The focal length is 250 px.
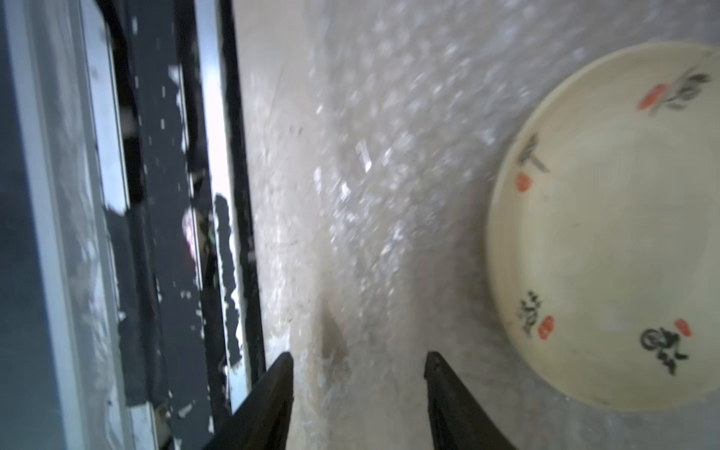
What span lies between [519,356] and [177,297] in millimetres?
176

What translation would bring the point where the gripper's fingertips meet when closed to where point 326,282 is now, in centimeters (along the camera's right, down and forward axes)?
(-1.6, -2.3, 3.1)

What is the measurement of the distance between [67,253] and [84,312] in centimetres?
2.7

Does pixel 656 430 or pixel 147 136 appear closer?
pixel 147 136

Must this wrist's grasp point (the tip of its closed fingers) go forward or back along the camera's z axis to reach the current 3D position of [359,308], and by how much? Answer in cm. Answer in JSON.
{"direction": "forward", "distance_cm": 3.2}

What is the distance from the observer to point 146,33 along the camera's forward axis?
11.4 centimetres

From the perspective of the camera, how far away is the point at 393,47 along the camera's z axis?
4.70 inches

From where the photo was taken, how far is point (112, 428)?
0.407ft

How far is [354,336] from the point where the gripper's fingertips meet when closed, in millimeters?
33

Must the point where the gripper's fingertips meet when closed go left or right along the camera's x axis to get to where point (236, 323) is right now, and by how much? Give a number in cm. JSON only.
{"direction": "left", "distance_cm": 6.1}

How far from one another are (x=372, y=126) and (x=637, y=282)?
15.8 cm

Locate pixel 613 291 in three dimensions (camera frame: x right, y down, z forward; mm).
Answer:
(135, 33, 133)

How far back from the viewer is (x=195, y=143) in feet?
0.390

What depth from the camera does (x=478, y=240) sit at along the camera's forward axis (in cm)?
12.8

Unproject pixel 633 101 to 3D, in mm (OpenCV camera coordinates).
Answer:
(138, -57, 126)

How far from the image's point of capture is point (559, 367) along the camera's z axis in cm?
12.8

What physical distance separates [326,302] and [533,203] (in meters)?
0.114

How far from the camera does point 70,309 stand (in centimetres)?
11.8

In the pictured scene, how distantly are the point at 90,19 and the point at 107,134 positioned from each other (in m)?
0.046

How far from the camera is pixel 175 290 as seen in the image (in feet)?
0.402

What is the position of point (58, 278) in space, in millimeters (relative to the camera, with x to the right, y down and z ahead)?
(-139, 23, 117)

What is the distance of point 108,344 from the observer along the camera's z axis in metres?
0.121

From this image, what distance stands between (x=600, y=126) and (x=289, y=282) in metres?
0.172

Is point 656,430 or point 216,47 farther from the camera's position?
point 656,430
